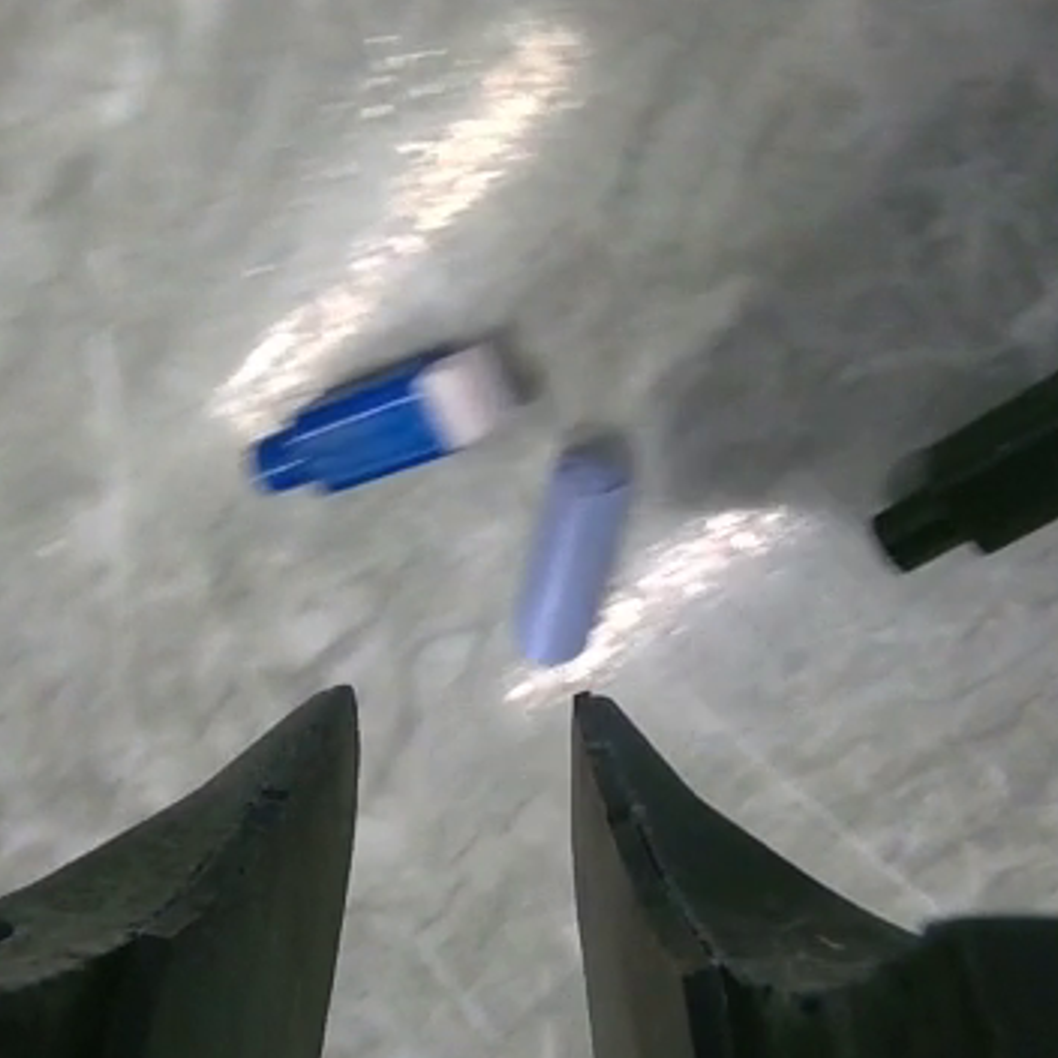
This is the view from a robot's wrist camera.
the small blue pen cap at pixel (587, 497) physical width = 0.5 in
